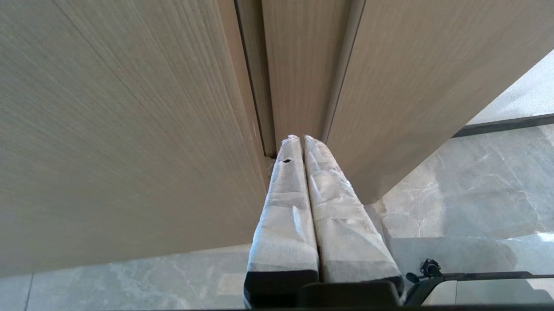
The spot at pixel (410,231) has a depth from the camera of 69.4 cm.
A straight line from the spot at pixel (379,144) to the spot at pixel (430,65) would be 15.4 cm long.
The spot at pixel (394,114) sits 31.6 cm from the camera.
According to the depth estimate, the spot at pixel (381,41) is 21.1 cm from the camera.
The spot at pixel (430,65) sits 24.5 cm from the camera.
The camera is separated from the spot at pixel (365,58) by 22.4 cm.
